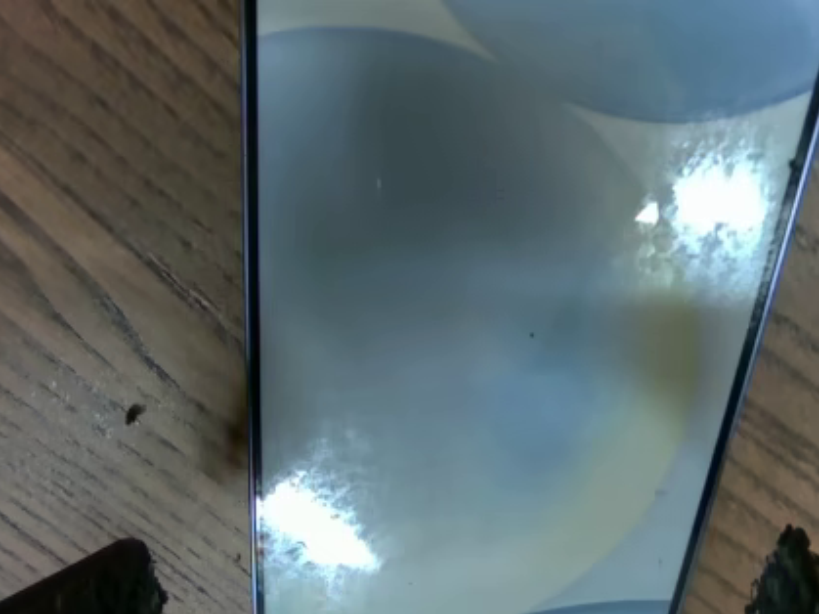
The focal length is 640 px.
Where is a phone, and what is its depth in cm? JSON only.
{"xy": [530, 157], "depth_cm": 8.7}
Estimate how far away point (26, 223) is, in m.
0.094
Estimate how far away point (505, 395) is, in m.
0.099
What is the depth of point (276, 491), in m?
0.106
